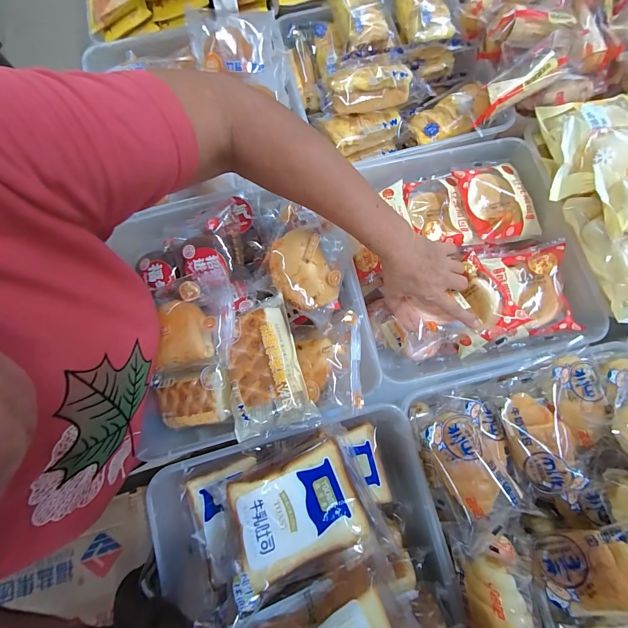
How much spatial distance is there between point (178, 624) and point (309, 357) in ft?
0.766

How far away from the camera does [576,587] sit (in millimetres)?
244

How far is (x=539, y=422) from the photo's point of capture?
1.000 feet

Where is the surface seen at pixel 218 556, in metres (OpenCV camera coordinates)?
(-0.091, 0.231, 0.293)

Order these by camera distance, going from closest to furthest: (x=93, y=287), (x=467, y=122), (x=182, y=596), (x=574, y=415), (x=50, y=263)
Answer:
(x=50, y=263)
(x=93, y=287)
(x=182, y=596)
(x=574, y=415)
(x=467, y=122)

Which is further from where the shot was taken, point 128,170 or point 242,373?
point 242,373

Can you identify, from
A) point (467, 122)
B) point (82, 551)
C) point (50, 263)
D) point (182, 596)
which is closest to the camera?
point (50, 263)

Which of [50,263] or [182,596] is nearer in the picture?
[50,263]

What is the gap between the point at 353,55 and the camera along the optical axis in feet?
1.337

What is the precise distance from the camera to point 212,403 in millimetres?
331

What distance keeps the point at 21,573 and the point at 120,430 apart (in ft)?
0.766

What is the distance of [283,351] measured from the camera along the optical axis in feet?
1.028

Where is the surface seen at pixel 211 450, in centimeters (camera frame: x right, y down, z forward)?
(-10.6, 14.1, 31.8)

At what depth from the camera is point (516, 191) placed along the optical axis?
0.394 metres

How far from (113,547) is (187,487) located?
139 millimetres

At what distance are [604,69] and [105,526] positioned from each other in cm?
85.6

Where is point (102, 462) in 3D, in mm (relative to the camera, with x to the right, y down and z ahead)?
(-175, 123, 255)

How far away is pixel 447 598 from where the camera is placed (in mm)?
275

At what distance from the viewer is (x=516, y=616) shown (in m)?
0.240

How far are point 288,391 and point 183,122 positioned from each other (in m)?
0.233

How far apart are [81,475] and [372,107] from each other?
506mm

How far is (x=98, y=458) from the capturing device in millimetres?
250

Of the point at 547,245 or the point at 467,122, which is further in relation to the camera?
the point at 467,122
